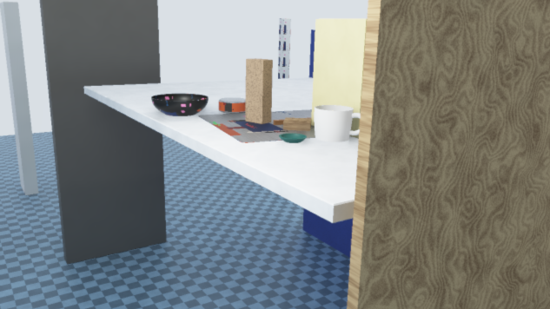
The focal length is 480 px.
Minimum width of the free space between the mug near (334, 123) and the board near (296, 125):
4.7 cm
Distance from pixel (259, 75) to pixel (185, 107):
22.0 cm
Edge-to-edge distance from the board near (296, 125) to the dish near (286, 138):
9.0 cm
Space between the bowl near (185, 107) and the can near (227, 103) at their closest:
3.6 cm
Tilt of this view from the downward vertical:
76 deg
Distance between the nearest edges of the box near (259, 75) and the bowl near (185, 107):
12.8 cm
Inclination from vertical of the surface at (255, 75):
0 deg
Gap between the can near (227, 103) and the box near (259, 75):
9.9 cm
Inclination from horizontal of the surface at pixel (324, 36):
90 deg
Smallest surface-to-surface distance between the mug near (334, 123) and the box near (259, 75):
17.5 cm
